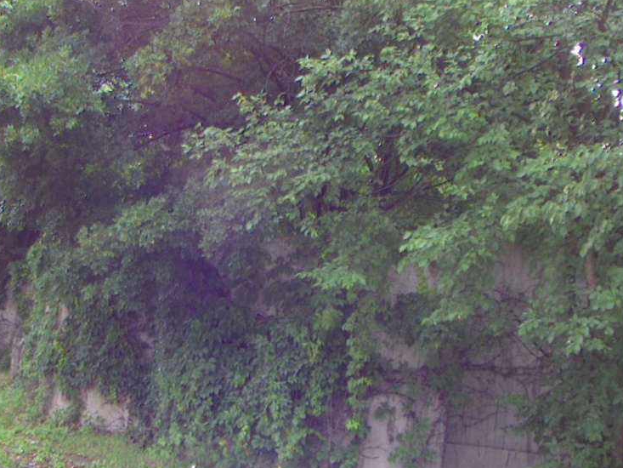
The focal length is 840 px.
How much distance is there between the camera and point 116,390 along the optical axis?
1296cm

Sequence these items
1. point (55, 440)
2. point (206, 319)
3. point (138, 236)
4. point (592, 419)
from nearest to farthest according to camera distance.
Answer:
point (592, 419)
point (138, 236)
point (206, 319)
point (55, 440)

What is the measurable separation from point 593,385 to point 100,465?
5585 mm

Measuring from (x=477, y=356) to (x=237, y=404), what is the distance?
2.96m

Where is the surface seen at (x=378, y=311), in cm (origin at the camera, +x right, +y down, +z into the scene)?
(72, 82, 935)

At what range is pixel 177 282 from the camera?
11.0 meters

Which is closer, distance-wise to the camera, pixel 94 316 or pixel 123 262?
pixel 123 262

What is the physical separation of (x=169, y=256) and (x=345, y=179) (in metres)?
2.86

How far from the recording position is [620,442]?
27.5 ft

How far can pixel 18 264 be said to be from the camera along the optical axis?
2069 cm

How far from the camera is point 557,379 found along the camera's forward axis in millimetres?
8543

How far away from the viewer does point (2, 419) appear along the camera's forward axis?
1321 centimetres

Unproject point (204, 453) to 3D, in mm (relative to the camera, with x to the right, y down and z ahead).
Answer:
(-1240, 2444, 9505)

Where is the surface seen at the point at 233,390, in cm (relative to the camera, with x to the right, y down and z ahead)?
(-92, 177, 979)

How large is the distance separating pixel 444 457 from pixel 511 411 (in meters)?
1.17

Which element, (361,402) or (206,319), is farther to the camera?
(206,319)

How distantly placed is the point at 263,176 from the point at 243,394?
3.45 m

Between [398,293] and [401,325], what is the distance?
2.83 feet

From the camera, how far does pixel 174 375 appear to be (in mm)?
10159

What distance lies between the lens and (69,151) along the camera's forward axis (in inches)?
384

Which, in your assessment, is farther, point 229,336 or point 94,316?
point 94,316

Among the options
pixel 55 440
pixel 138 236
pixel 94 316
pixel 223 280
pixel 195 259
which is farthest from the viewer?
pixel 94 316

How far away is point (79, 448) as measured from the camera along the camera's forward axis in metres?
11.0
